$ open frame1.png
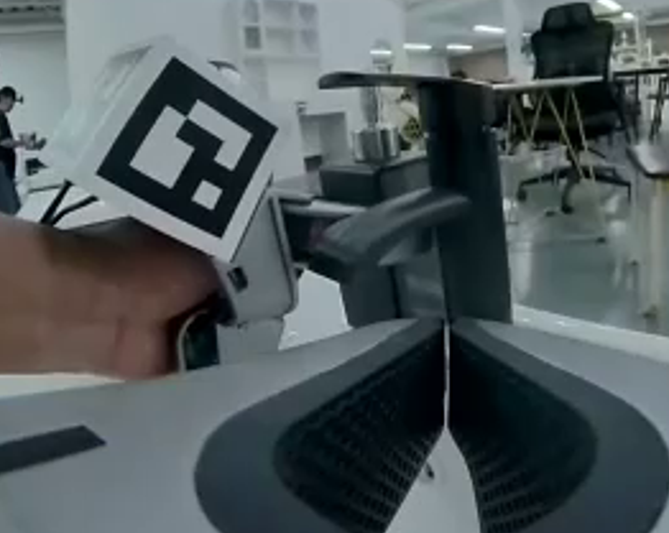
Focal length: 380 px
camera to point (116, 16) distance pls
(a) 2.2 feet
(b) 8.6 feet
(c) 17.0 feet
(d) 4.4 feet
b
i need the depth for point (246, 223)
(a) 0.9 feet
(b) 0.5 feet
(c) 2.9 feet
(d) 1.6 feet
b
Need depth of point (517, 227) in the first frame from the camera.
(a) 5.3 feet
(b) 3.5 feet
a
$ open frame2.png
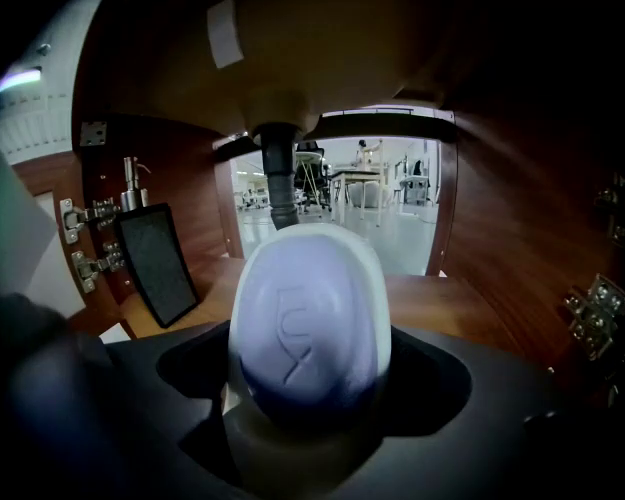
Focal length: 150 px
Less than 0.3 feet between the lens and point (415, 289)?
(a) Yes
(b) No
b
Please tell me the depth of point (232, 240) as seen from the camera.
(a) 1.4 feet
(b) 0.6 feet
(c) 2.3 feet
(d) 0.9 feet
a
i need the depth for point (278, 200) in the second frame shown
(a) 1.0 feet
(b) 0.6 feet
b
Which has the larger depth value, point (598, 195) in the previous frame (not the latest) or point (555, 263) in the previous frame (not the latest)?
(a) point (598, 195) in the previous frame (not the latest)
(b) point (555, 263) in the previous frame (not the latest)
a
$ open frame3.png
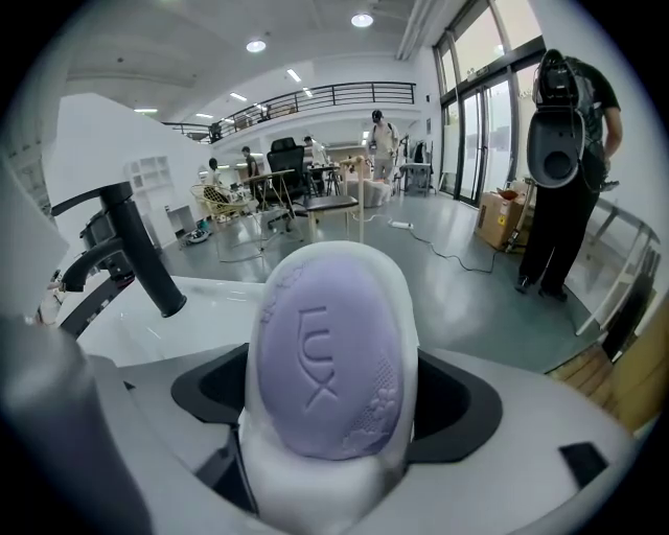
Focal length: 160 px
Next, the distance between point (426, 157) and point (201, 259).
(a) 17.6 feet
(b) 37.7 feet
a
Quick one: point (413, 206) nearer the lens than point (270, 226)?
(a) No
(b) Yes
a
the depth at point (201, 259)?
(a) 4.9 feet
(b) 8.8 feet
a
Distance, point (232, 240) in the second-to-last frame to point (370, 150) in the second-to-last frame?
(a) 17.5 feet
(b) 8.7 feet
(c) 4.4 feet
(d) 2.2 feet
c
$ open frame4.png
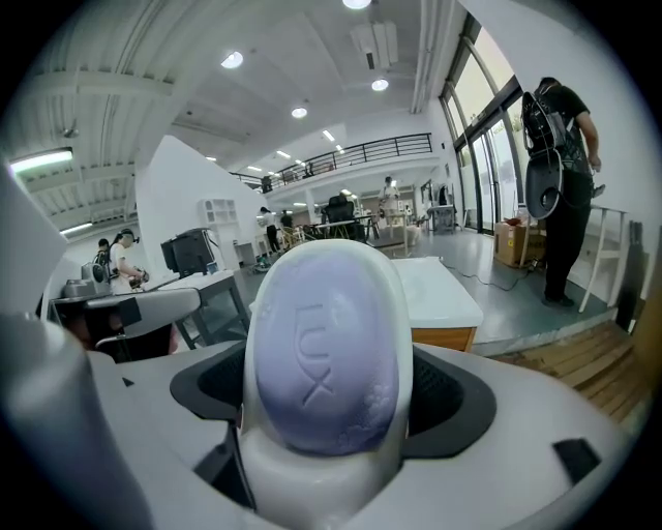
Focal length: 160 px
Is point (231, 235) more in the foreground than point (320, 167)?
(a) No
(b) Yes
b
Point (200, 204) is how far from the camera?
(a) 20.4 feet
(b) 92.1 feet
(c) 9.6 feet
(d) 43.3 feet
c
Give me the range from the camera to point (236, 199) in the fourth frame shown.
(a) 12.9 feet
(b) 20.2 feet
a
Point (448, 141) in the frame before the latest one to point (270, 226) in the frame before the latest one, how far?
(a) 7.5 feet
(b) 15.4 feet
b
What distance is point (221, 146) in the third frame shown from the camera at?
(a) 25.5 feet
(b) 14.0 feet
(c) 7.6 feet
b
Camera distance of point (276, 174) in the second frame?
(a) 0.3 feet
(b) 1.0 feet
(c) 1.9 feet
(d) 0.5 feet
d
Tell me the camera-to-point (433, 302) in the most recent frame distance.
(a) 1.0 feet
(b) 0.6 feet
a
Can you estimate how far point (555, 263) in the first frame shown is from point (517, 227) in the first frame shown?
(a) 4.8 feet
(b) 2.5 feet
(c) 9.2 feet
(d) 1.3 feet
d
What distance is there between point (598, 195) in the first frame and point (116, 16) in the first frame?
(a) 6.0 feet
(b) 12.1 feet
b
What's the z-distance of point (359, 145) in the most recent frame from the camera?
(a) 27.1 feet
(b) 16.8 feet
b
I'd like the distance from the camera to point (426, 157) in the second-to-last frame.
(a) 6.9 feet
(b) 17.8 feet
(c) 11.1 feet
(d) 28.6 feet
c
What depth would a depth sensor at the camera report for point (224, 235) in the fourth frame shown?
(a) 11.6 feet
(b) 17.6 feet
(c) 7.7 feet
a
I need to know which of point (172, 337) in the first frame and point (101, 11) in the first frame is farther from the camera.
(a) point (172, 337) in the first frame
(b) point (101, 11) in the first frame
b
